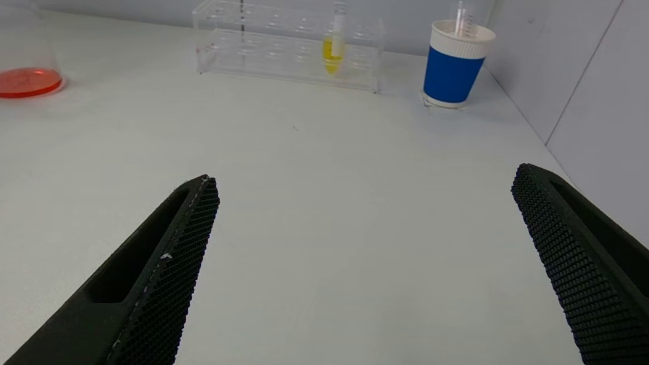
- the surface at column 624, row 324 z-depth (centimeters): 7.2
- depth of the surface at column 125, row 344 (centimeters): 7.0
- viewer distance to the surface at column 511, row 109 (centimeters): 53.0
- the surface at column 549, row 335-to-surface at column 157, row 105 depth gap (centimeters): 19.0
